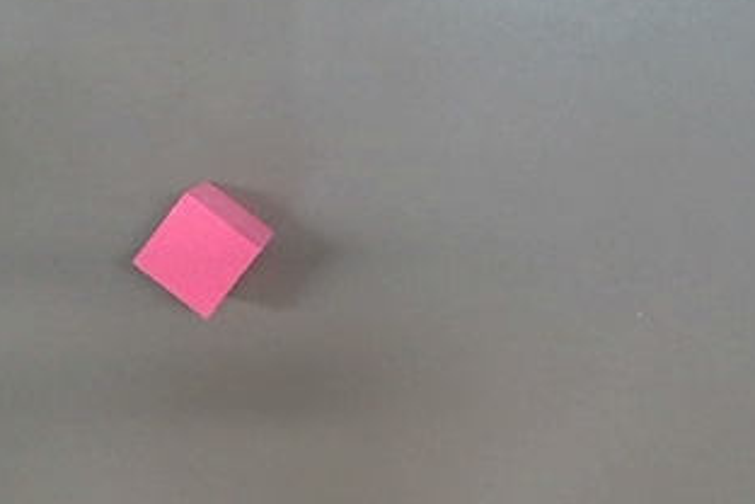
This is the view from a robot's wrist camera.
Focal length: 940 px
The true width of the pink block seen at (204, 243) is 5.8 cm.
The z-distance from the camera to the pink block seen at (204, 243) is 59.8 cm.
